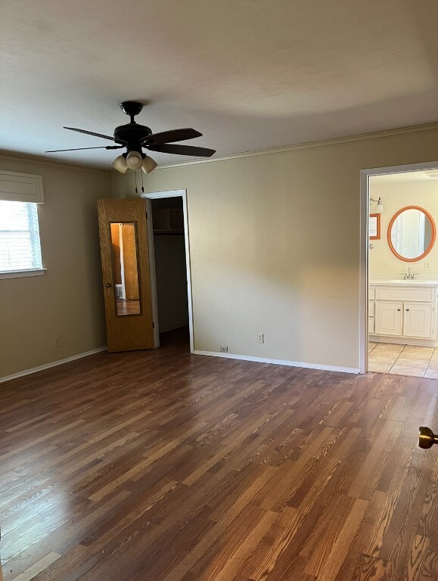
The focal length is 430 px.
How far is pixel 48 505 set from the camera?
248cm

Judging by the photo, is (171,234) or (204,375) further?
(171,234)

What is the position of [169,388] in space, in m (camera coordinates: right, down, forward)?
(-0.52, 1.01, 4.41)

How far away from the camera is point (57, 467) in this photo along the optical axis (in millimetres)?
2902

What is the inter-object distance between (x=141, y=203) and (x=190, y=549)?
14.8 ft

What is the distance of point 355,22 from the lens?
2082 mm

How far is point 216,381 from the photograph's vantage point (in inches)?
181

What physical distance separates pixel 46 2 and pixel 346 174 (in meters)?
3.43

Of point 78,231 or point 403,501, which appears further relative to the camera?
point 78,231

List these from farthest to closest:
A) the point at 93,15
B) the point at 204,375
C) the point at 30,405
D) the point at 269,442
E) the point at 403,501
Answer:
the point at 204,375 → the point at 30,405 → the point at 269,442 → the point at 403,501 → the point at 93,15

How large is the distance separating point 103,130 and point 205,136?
39.0 inches

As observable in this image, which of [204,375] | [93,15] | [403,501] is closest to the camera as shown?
[93,15]

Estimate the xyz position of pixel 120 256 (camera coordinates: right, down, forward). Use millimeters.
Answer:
(-1347, -472, 5852)

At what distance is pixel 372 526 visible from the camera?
218cm

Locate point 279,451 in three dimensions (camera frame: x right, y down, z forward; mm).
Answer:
(428, 1137, 3021)

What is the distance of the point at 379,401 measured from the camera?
152 inches

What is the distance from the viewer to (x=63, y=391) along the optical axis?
4.46 m

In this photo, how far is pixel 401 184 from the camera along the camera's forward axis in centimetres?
616

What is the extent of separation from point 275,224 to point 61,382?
3028mm

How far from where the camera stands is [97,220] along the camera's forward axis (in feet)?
19.7

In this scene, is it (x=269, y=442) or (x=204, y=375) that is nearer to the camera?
(x=269, y=442)

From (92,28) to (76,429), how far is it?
286cm

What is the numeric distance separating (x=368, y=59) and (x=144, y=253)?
396 cm
